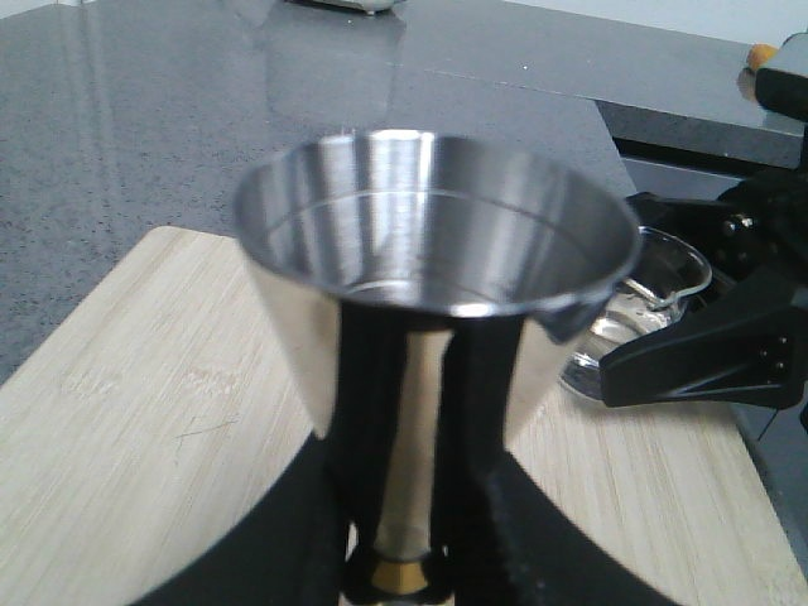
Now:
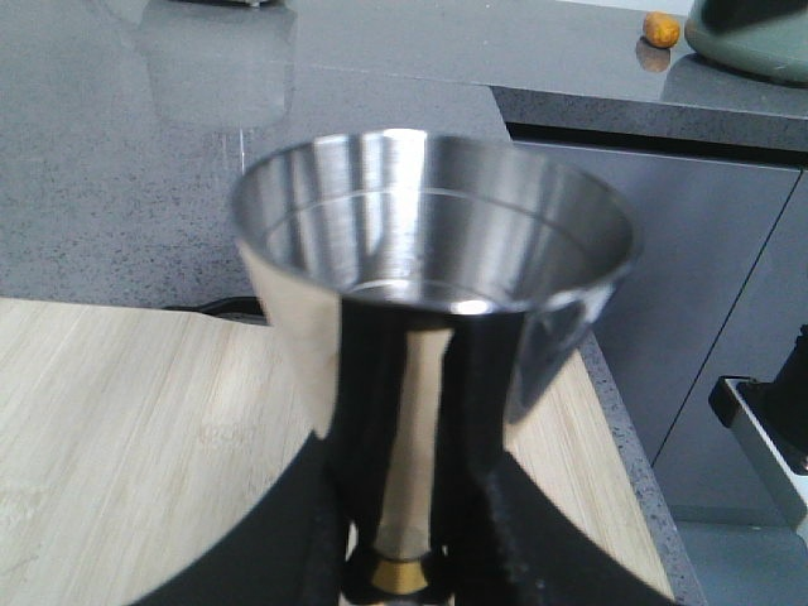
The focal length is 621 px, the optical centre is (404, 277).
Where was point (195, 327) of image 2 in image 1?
hidden
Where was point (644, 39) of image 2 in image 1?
[748, 70]
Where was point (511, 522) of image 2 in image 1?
on the gripper
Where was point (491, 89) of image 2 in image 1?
[596, 103]
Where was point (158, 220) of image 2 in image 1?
hidden
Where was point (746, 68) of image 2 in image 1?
out of view
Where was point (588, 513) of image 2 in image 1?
[706, 461]
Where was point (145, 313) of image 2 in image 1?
hidden
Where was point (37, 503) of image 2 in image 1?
[232, 384]
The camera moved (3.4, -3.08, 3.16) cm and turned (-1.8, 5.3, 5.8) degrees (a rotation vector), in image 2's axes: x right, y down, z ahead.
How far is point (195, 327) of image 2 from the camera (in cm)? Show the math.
Match in image 1: hidden, so can't triangulate
Estimated depth ≈ 27.8 cm
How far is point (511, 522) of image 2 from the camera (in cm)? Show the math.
Match in image 1: it moves with the camera, so can't triangulate
Estimated depth ≈ 7.3 cm
